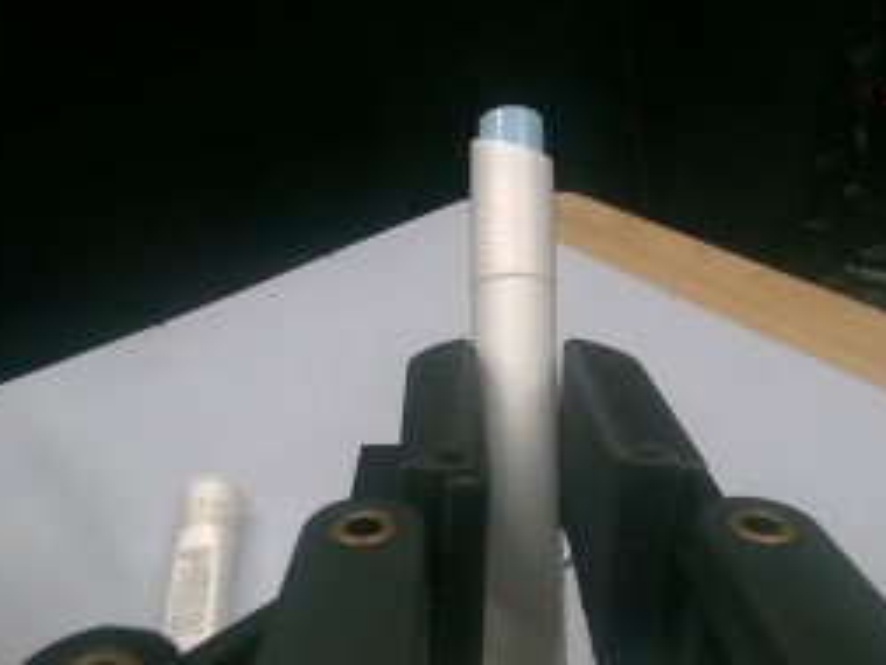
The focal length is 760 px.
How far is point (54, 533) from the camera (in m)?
0.334
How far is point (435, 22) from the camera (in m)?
1.001
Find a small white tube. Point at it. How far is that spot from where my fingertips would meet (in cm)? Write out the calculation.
Where the fingertips would meet: at (498, 400), depth ≈ 11.2 cm
Small white tube: at (197, 607), depth ≈ 27.4 cm
Ahead = object depth - fingertip depth = 27.4 - 11.2 = 16.2 cm
Right of the fingertips ≈ -9.6 cm
Down from the fingertips ≈ 8.4 cm
Distance = sqrt(ahead^2 + right^2 + down^2) = sqrt(16.2^2 + (-9.6)^2 + 8.4^2) = 20.6 cm
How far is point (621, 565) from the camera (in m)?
0.075
